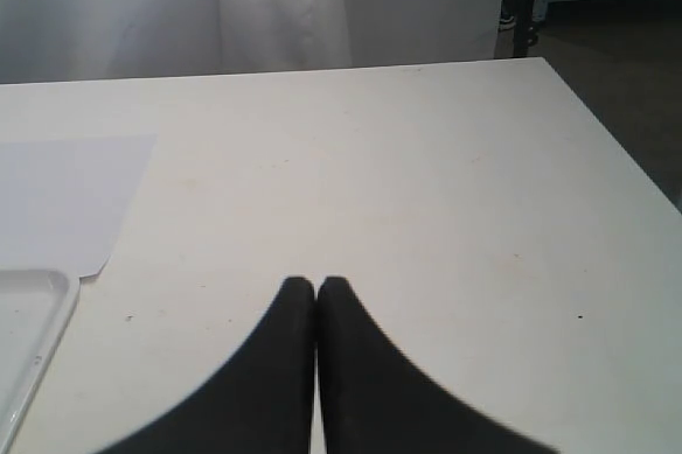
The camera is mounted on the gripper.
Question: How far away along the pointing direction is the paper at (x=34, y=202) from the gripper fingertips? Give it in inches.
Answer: 13.6 inches

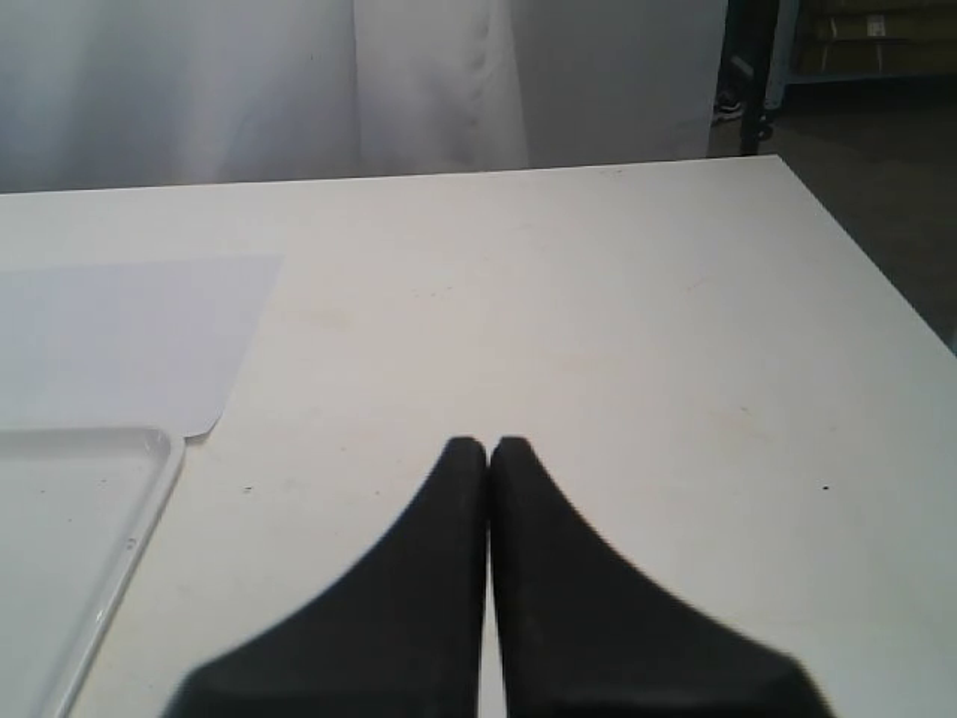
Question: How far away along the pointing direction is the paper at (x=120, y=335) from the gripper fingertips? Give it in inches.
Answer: 13.8 inches

